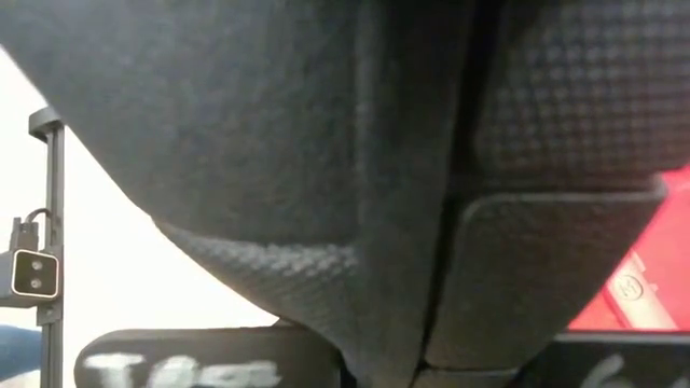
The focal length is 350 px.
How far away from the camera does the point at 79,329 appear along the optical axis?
33.9 centimetres

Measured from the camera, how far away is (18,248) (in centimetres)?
32.5

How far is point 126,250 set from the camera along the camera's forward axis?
14.41 inches

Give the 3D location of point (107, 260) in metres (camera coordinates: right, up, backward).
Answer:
(-0.250, -0.067, -0.364)

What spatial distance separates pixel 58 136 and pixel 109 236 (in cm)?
16.6

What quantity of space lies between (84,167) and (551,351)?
1.639ft

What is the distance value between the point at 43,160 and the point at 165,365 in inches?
20.48

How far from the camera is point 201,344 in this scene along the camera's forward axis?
0.035 metres

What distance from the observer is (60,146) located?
1.392ft

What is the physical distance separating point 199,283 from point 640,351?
36.5 cm

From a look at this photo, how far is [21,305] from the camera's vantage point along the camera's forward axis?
325 millimetres

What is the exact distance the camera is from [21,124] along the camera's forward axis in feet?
1.457

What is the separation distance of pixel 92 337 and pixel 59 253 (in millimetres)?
99

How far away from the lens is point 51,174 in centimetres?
40.9

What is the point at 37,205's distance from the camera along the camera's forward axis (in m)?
0.394

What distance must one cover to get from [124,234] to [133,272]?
4.5cm

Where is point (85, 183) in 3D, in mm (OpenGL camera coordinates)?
(-300, 14, -401)

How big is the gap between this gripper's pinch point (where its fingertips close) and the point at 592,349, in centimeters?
7.5

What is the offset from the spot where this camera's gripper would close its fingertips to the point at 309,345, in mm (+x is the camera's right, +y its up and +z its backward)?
(-14, 3, 73)

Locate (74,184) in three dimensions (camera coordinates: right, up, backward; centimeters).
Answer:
(-31.3, 1.3, -40.2)
